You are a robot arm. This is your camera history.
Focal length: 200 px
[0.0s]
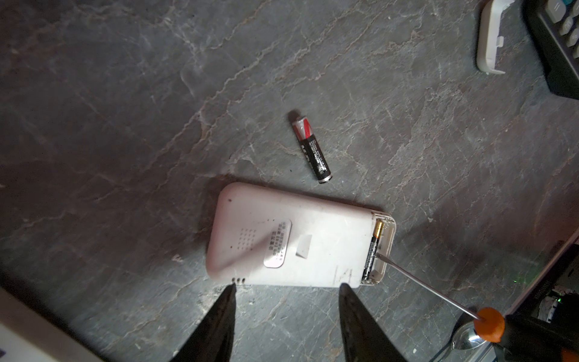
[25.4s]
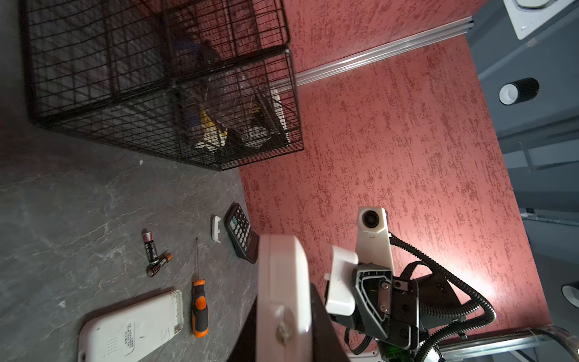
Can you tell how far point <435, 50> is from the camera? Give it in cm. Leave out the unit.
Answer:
75.3
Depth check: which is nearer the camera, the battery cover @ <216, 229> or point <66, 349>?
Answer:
point <66, 349>
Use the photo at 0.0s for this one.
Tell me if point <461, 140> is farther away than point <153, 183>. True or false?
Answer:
true
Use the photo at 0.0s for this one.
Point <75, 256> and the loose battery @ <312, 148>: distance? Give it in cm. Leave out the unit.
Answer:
13.5
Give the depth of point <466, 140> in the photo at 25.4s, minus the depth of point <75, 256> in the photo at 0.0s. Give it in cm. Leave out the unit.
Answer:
63.1
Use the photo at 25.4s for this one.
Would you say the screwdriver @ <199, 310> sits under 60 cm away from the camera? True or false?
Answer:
true
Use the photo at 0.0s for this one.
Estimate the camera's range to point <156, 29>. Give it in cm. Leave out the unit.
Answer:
10.1
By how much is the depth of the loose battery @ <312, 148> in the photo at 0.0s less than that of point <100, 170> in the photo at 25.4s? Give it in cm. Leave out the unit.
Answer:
11.5
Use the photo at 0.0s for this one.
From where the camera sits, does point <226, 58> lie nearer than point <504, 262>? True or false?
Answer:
true
